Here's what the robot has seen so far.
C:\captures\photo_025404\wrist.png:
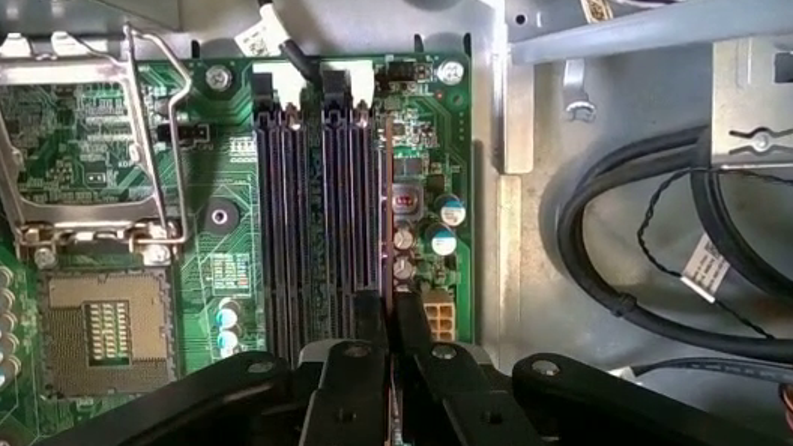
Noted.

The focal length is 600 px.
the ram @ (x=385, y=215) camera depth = 18 centimeters
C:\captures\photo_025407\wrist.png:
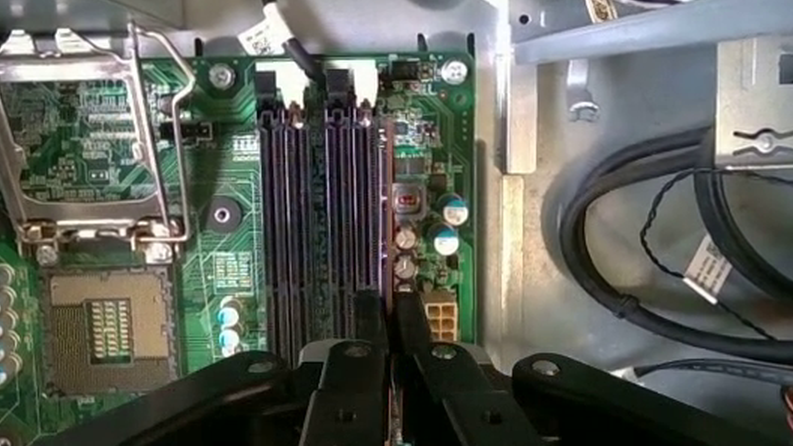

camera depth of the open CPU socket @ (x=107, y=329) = 19 centimeters
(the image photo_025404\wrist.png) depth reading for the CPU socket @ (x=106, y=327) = 19 centimeters
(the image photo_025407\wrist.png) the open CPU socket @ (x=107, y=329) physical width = 4 centimeters
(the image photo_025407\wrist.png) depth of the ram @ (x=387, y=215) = 18 centimeters
